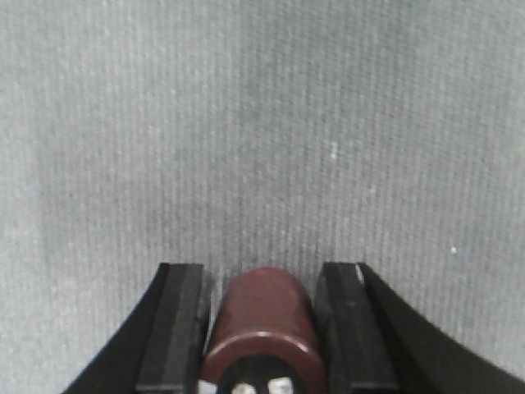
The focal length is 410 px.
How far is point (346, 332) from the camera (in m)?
0.088
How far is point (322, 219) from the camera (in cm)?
12.5
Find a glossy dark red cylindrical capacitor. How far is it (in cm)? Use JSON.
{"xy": [265, 313], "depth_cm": 9.6}
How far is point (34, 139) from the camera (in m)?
0.125
